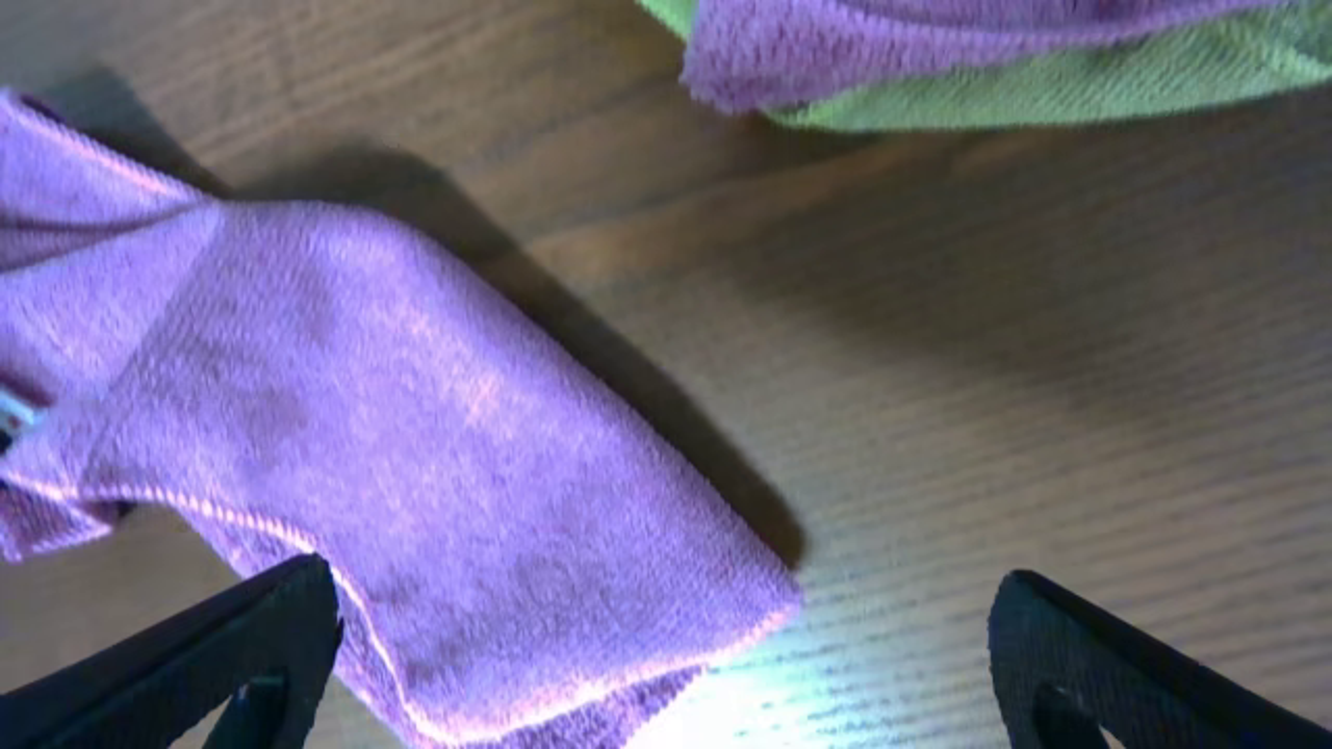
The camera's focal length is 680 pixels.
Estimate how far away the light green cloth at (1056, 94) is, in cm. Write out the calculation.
Actual size ≈ 1.5 cm
Endpoints: (1049, 54), (1062, 121)
Size in the image = √((1062 − 1049)² + (121 − 54)²) = 68 px
Depth = focal length × actual size / size in the image = 680 × 1.5 / 68 = 15.0 cm
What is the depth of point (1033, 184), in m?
0.157
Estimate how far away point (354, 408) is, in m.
0.173
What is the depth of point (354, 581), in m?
0.177
